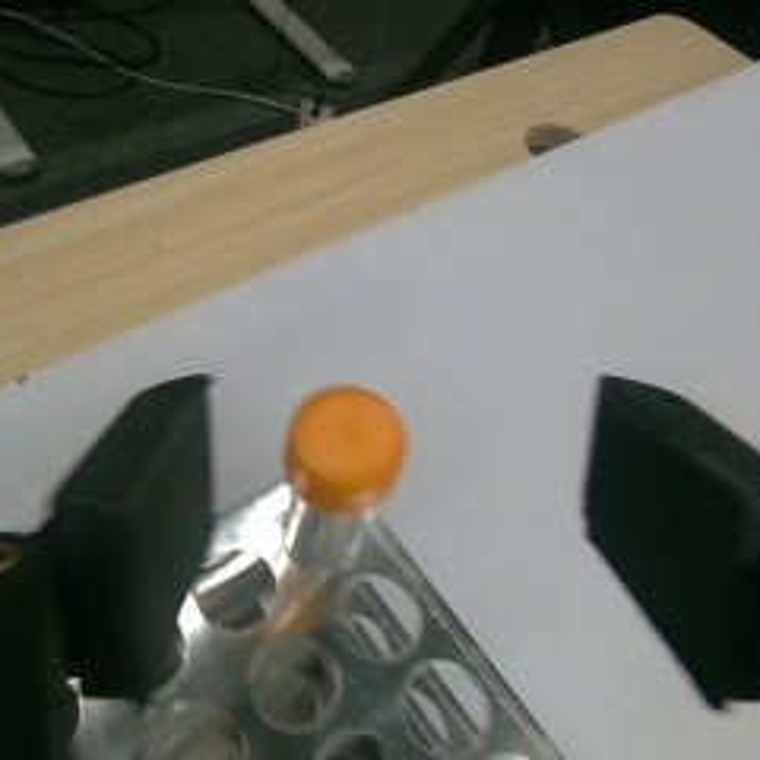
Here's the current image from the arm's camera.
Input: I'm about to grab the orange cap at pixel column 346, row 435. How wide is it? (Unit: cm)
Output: 2.1 cm
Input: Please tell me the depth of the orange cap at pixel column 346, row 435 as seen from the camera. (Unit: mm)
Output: 120 mm
